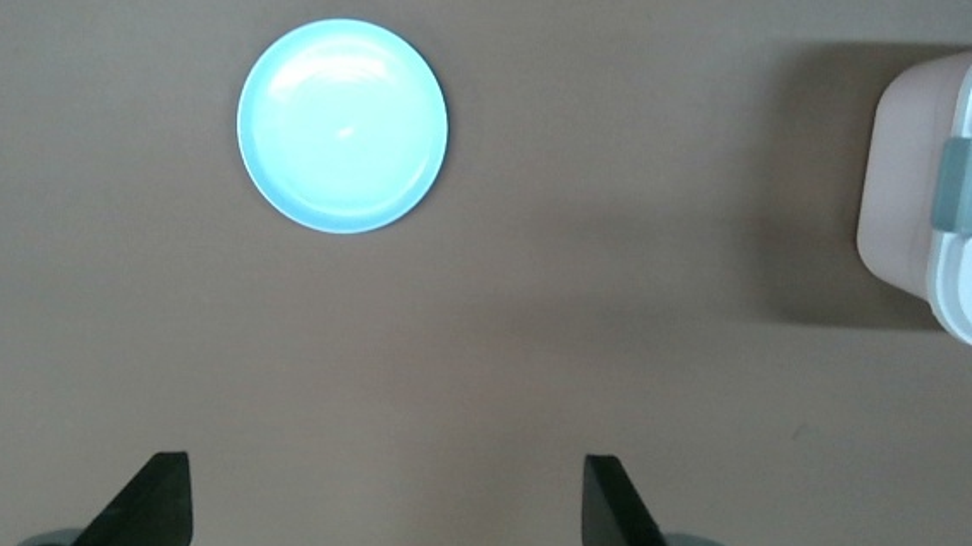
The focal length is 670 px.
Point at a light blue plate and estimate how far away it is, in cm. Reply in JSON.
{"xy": [340, 122], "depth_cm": 59.7}
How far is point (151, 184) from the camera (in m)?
0.617
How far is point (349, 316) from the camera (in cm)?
63.4
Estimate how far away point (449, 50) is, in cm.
58.9
